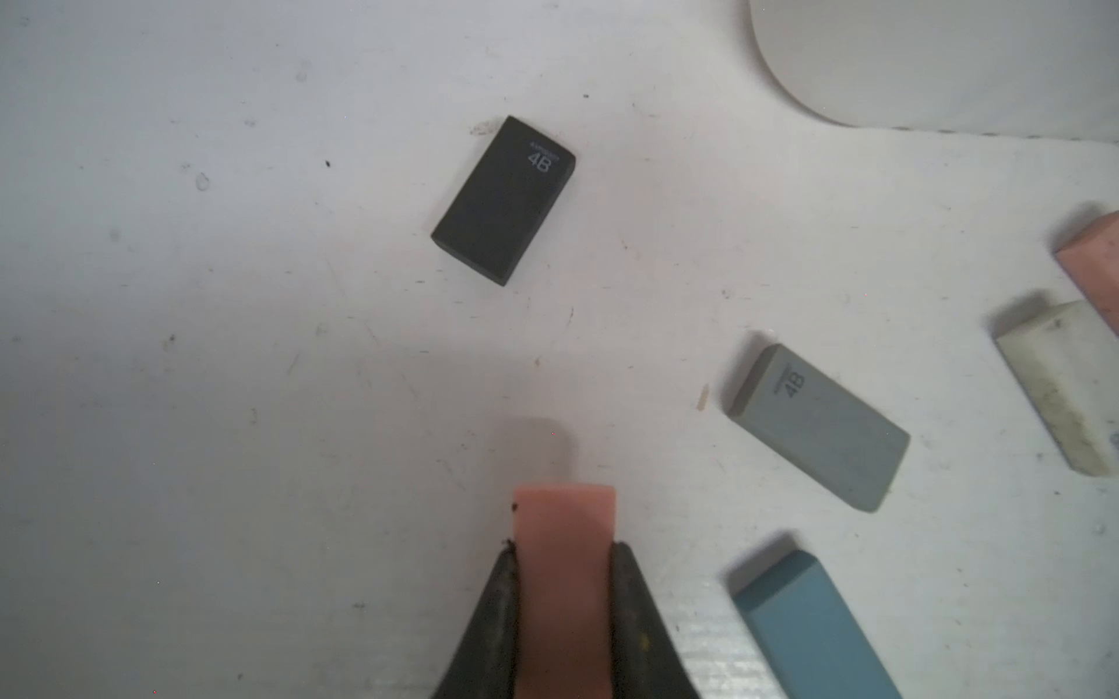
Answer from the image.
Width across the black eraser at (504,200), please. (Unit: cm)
Approximately 2.6 cm.

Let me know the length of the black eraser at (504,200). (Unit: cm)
It measures roughly 4.5 cm.

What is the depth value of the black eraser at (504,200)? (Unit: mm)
That's 118 mm.

